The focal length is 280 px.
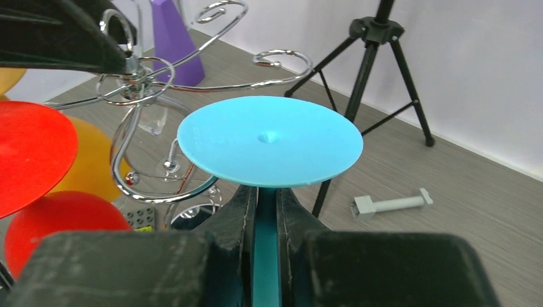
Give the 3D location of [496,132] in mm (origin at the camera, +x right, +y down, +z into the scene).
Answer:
(463, -46, 567)

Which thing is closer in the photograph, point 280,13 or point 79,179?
point 79,179

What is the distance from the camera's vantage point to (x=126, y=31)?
7.47 inches

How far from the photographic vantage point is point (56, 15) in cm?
14.0

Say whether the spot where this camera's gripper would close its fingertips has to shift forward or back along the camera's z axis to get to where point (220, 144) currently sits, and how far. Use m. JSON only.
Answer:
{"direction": "back", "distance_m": 0.042}

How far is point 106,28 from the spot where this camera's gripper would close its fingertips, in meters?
0.148

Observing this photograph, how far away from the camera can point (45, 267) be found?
0.032m

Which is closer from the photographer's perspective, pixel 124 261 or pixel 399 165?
pixel 124 261

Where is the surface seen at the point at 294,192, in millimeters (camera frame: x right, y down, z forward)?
(41, 71, 522)

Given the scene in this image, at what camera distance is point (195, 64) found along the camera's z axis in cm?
69.6

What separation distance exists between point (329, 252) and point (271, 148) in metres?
0.076

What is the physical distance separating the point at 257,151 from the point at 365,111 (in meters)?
0.619

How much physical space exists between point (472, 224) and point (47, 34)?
0.613 m

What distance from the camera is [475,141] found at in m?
0.600

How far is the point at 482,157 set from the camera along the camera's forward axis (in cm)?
58.4

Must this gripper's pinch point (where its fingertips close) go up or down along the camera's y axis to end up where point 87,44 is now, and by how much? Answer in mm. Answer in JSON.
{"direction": "up", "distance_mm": 78}

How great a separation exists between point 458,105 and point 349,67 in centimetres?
25.3

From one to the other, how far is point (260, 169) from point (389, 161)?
536 millimetres

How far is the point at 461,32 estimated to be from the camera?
1.638 ft

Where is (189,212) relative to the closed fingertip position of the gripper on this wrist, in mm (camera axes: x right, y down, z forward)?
(-138, 80, 315)

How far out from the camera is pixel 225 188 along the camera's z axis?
0.523 meters

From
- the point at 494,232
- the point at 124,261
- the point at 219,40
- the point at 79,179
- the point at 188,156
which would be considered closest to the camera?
the point at 124,261

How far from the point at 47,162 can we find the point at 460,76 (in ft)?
2.136

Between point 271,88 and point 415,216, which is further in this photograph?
point 271,88

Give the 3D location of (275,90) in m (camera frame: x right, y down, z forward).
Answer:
(0.005, -0.164, 0.710)

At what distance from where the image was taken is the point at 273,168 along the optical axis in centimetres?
9.5

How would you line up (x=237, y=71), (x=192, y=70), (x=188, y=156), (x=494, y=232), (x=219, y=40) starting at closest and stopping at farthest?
(x=188, y=156)
(x=494, y=232)
(x=192, y=70)
(x=237, y=71)
(x=219, y=40)
